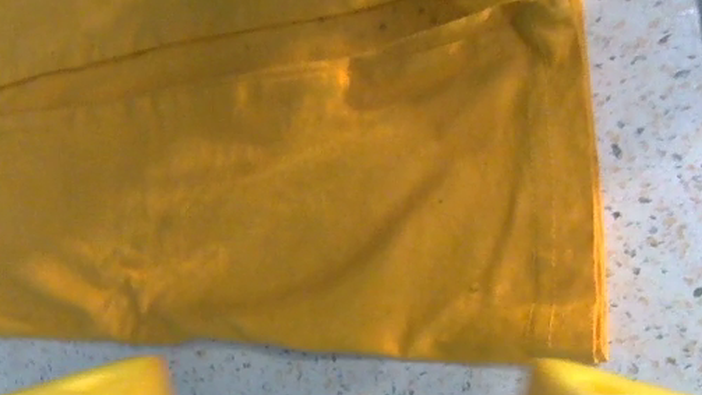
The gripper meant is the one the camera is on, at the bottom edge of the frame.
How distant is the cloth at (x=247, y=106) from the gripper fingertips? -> 6.9 inches
